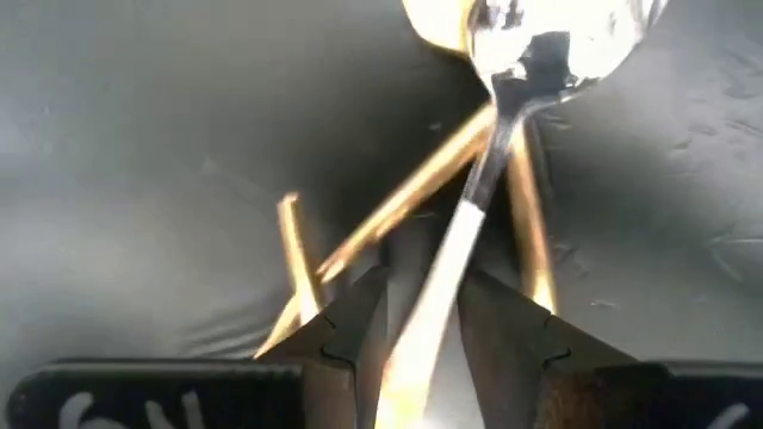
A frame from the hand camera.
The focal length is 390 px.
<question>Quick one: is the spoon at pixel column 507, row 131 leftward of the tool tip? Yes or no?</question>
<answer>no</answer>
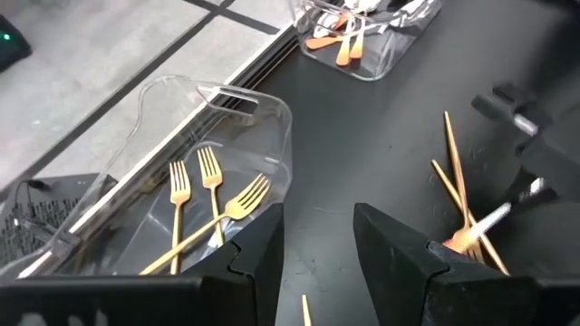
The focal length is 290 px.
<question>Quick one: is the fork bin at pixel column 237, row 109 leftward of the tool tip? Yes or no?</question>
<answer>yes</answer>
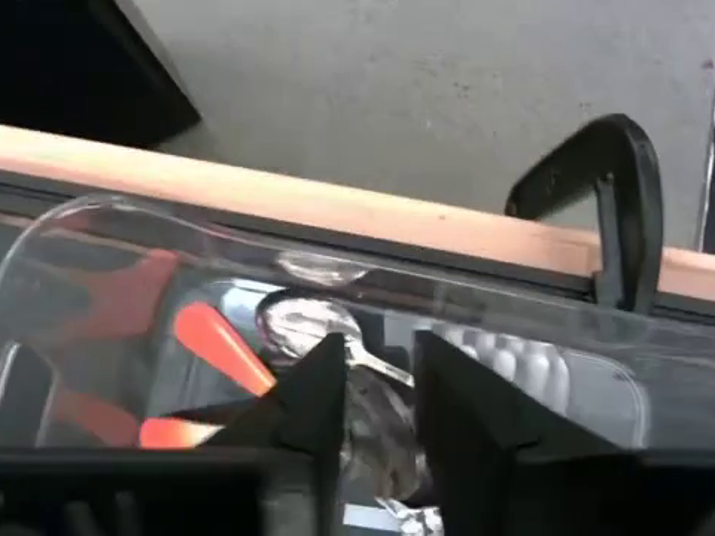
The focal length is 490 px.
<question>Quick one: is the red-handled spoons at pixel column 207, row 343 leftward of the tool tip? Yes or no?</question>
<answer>yes</answer>
